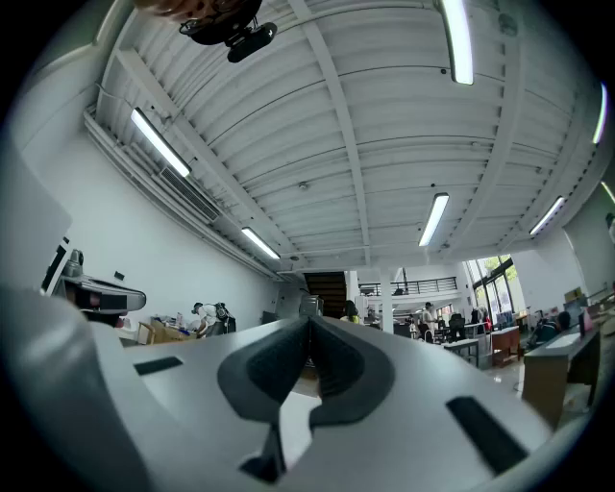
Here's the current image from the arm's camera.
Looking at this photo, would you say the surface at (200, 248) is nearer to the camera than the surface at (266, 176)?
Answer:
no
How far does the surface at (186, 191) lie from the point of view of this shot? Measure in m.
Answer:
about 1.91 m
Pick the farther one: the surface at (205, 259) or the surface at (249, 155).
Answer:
the surface at (205, 259)
